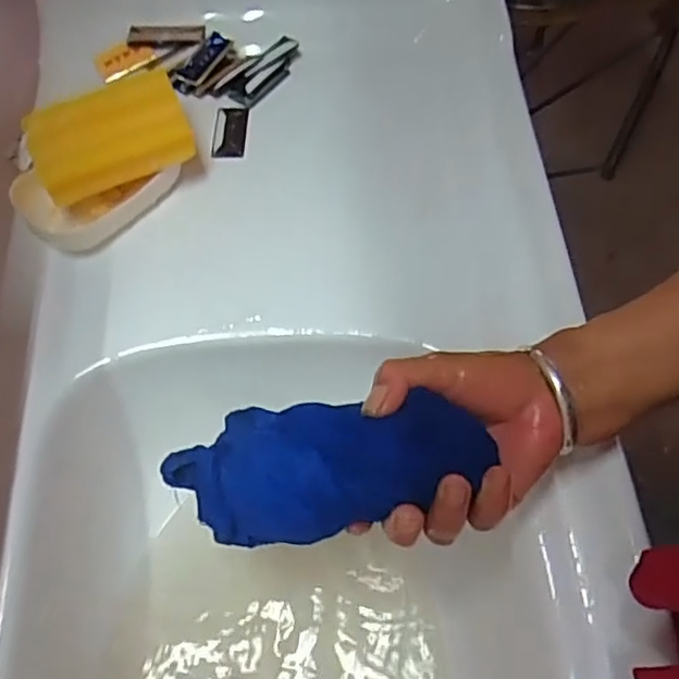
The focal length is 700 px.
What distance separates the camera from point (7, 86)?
585 millimetres

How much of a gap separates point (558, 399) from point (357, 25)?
15.95 inches

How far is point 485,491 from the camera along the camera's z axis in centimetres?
32.9

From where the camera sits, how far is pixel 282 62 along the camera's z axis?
1.919ft

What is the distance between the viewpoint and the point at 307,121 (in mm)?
603

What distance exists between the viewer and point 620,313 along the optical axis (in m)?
0.374

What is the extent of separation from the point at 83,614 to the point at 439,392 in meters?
0.300

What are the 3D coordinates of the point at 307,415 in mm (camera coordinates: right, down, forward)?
(-16, 39, 355)

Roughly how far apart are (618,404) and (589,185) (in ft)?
4.850

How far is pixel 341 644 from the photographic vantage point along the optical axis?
47.1 cm

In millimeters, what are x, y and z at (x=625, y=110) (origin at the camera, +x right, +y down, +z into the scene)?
(633, -507, 1541)

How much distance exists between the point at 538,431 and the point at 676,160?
5.155 feet

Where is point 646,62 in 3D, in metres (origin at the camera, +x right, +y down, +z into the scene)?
(0.638, -0.574, 1.443)

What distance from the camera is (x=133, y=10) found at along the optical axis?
61.0 centimetres

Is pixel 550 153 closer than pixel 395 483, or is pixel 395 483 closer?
pixel 395 483

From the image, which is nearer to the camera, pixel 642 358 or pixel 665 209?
pixel 642 358

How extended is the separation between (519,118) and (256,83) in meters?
0.216

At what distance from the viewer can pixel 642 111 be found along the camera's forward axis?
5.080ft

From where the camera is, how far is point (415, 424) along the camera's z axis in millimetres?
338

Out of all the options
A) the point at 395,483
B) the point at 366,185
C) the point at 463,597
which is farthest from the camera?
the point at 366,185

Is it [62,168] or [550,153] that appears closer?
[62,168]

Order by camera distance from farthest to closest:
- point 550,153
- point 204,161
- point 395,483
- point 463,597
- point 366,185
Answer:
point 550,153, point 366,185, point 204,161, point 463,597, point 395,483

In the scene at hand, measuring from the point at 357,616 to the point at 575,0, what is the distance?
1220 mm
